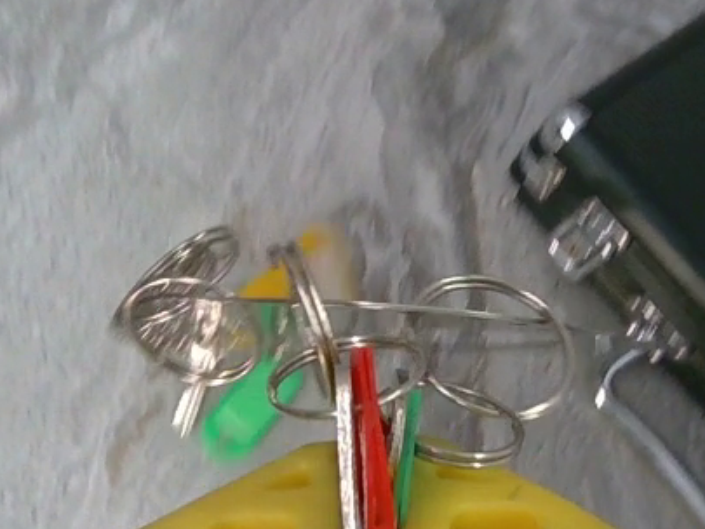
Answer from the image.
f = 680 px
For this image, determine the depth of pixel (x=592, y=234). Report lengths in cm. A rough figure will do. approx. 29 centimetres
what is distance of pixel (x=604, y=350) to the camera
Report lengths in cm. A rough figure will do. approx. 32 centimetres
So how far away from us is pixel (x=134, y=227) in this picture in cm? A rough figure will do. approx. 29 centimetres
Tell me the distance between pixel (x=592, y=234) and pixel (x=155, y=341). Report lengths in cm. A rough figure will do. approx. 19 centimetres
Can you tell how far pixel (x=155, y=341) is from the camera in cm? A rough figure will do. approx. 27 centimetres
Is the distance from the camera to pixel (x=554, y=129) smaller than the distance from the camera to pixel (x=415, y=126)? (yes/no) yes
Give the depth of pixel (x=542, y=246) relative to the camera. Report lengths in cm. A rough figure will do. approx. 34 centimetres
Report the point-to-point distance between pixel (x=554, y=129) and pixel (x=134, y=227). Report lengths in cm. A rough figure will do. approx. 19 centimetres
